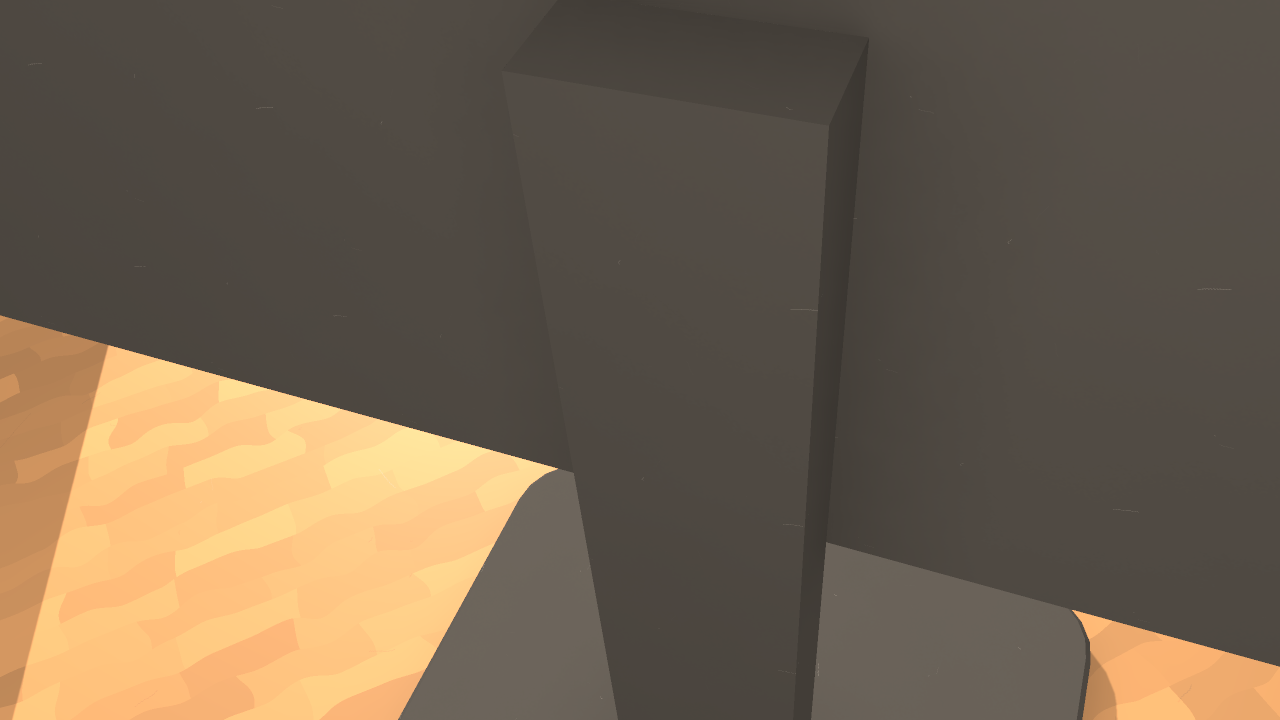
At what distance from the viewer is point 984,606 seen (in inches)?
16.61

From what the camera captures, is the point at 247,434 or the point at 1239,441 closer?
the point at 1239,441

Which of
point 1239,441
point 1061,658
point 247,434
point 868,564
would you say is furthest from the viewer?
point 247,434

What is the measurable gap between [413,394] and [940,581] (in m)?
0.215

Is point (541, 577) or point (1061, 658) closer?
point (1061, 658)

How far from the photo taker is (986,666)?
0.406 m

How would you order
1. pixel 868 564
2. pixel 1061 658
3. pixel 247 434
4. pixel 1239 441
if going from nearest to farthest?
pixel 1239 441 → pixel 1061 658 → pixel 868 564 → pixel 247 434

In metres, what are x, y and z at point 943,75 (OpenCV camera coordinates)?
(0.050, -0.047, 0.194)

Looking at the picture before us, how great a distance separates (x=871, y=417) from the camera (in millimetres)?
261

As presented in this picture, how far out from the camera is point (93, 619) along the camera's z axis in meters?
0.456

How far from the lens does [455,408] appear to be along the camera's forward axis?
321 millimetres

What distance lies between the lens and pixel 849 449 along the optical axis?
0.890 feet

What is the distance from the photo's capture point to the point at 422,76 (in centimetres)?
23.7

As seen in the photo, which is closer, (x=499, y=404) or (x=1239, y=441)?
(x=1239, y=441)

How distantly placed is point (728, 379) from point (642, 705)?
158 mm

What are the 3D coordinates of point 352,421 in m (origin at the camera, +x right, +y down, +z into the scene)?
(-0.126, 0.027, 0.516)

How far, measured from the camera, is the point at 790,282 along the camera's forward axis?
0.665 ft

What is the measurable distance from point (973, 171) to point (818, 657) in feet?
0.818

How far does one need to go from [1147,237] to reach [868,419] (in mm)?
78

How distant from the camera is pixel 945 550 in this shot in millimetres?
285

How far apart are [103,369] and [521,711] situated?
279 mm

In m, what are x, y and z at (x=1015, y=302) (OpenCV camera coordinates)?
(0.071, -0.011, 0.222)

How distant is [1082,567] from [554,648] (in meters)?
0.209
